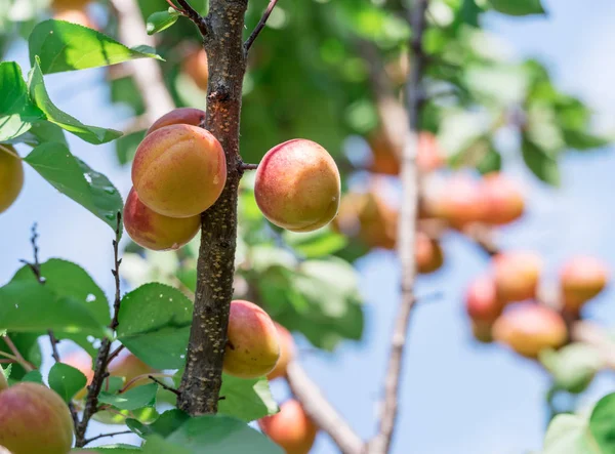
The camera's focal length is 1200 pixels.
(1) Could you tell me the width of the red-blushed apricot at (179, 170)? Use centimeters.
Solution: 4 cm.
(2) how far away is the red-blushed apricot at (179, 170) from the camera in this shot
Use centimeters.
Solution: 56 cm.
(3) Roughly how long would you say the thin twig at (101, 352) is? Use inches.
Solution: 5 in.
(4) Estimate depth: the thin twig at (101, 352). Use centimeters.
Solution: 59 cm.
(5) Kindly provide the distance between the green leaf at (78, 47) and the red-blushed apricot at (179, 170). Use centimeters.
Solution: 10 cm.
